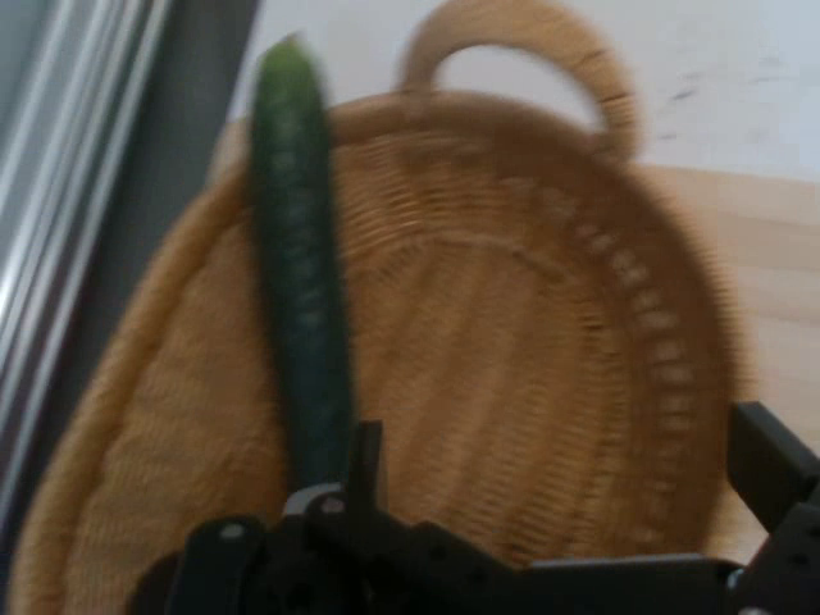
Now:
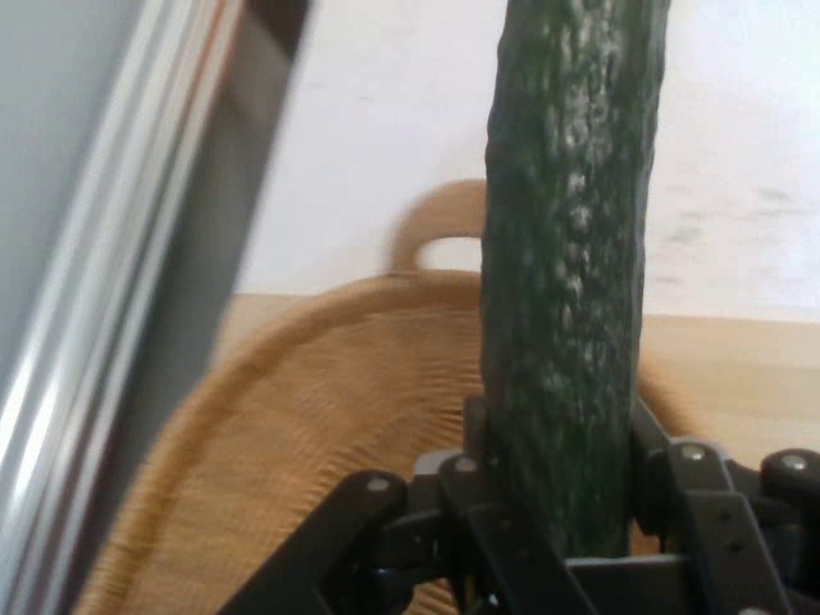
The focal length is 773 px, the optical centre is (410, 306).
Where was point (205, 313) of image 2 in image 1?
[183, 157]
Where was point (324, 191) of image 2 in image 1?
[322, 26]
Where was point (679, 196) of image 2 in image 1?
[686, 48]
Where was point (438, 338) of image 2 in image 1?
[444, 167]
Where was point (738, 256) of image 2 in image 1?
[739, 109]
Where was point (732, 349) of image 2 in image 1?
[726, 194]
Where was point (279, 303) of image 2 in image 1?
hidden
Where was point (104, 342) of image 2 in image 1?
[83, 171]
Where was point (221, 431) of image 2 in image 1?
[220, 245]
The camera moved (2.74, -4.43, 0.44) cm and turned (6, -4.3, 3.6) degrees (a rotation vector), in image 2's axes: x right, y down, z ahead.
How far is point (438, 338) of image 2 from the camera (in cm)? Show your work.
In image 1: (444, 167)
Lens distortion: small
Corrected for the turn = (444, 167) rotated by (-6, 4.3, -3.6) degrees = (495, 245)
Parallax in y = 245 - 338 = -93 px
Pixels from centre = 245 - 306 = -61 px
Depth = (focal length * move down - pixels from centre * move ahead) / parallax = (773 * (-4.43) - (-61) * 0.44) / (-93) = (-3424.39 - (-26.84)) / (-93) = -3397.55 / (-93) = 36.5 cm
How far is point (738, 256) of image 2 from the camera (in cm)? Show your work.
In image 1: (739, 109)
Lens distortion: small
Corrected for the turn = (739, 109) rotated by (-6, 4.3, -3.6) degrees = (791, 166)
Parallax in y = 166 - 256 = -90 px
Pixels from centre = 166 - 306 = -140 px
Depth = (focal length * move down - pixels from centre * move ahead) / parallax = (773 * (-4.43) - (-140) * 0.44) / (-90) = (-3424.39 - (-61.6)) / (-90) = -3362.79 / (-90) = 37.4 cm
